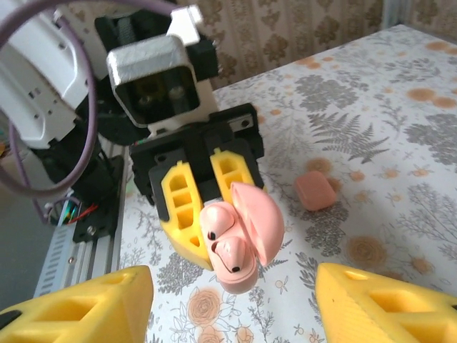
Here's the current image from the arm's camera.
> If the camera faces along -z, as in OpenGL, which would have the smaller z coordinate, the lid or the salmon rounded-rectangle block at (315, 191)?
The salmon rounded-rectangle block.
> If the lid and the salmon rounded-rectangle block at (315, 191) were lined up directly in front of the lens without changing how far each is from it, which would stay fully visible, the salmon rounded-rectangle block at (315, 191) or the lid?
The lid.
